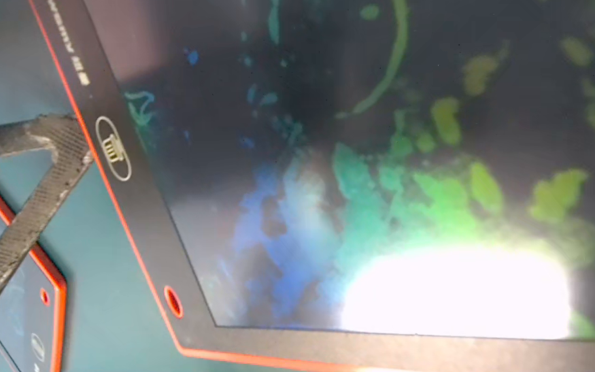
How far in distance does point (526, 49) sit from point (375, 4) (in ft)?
0.086

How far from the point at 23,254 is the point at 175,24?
89 millimetres

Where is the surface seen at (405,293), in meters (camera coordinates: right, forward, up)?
(0.023, 0.101, -0.021)

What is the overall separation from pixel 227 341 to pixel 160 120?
6.7 cm

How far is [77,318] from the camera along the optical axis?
20.9 centimetres

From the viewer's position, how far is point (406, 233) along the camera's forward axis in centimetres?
9.5

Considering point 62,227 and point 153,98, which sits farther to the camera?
point 62,227

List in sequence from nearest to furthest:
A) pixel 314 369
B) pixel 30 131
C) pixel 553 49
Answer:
1. pixel 553 49
2. pixel 314 369
3. pixel 30 131

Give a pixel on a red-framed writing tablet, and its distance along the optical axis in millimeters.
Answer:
(474, 64), 77 millimeters

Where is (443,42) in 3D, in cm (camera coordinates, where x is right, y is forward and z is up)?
(2.5, 7.8, 2.3)

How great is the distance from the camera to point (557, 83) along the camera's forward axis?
2.80 inches

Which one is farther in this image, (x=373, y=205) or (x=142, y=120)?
(x=142, y=120)

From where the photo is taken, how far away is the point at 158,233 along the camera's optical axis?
0.480ft

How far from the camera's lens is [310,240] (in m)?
0.111

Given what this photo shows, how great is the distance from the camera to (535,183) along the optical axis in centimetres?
7.9

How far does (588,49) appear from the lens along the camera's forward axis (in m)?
0.068

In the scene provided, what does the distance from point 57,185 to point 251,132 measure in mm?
78

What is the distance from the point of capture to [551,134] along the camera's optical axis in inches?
2.93
